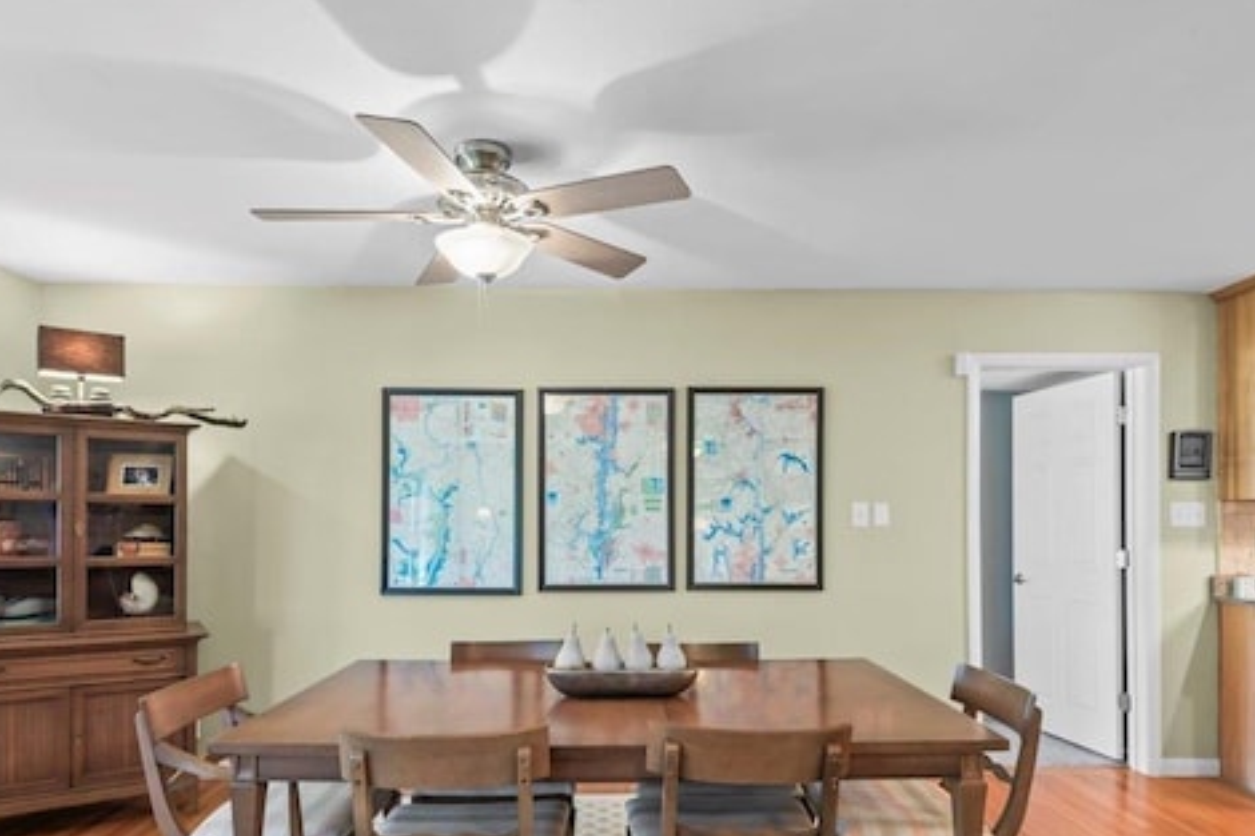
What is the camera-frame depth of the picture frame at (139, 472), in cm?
332.0
